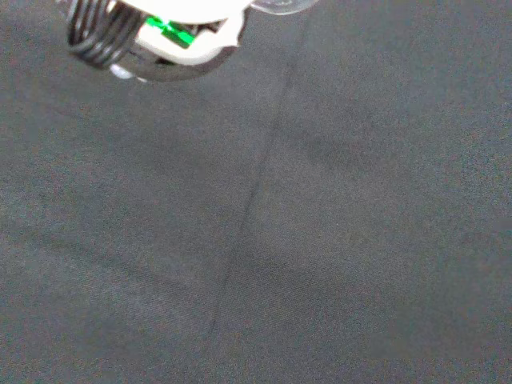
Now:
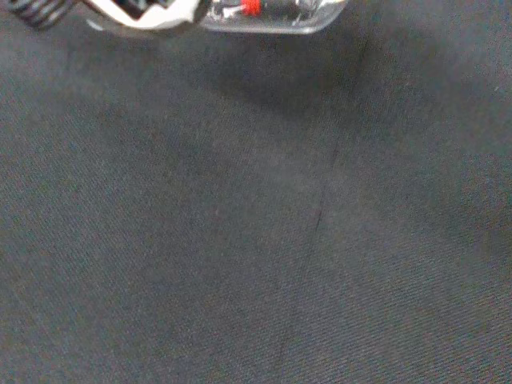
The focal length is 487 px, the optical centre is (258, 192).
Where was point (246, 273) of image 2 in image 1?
[161, 363]
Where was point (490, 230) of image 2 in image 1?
[324, 325]
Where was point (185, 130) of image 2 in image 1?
[122, 259]
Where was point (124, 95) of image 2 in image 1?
[79, 234]
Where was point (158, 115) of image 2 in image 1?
[103, 249]
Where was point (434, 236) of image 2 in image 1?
[287, 330]
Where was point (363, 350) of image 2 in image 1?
out of view
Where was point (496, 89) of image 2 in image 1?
[338, 221]
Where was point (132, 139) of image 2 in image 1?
[84, 268]
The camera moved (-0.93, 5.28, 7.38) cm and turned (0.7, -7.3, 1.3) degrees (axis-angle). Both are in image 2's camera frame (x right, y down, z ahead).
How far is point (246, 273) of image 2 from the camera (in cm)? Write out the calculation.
In image 1: (161, 363)
Lens distortion: small
Without the rotation = (161, 363) rotated by (-0.7, 7.3, -1.3) degrees = (228, 368)
Disparity in y = 368 − 273 = 95 px
Pixels from centre = 368 − 192 = 176 px
Depth = (focal length × move down − pixels from centre × move ahead) / disparity = (487 × 5.28 − 176 × 7.38) / 95 = (2571.36 − 1298.88) / 95 = 1272.48 / 95 = 13.4 cm
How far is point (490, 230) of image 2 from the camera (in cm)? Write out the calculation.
In image 1: (324, 325)
Lens distortion: small
Without the rotation = (324, 325) rotated by (-0.7, 7.3, -1.3) degrees = (392, 333)
Disparity in y = 333 − 230 = 103 px
Pixels from centre = 333 − 192 = 141 px
Depth = (focal length × move down − pixels from centre × move ahead) / disparity = (487 × 5.28 − 141 × 7.38) / 103 = (2571.36 − 1040.58) / 103 = 1530.78 / 103 = 14.9 cm
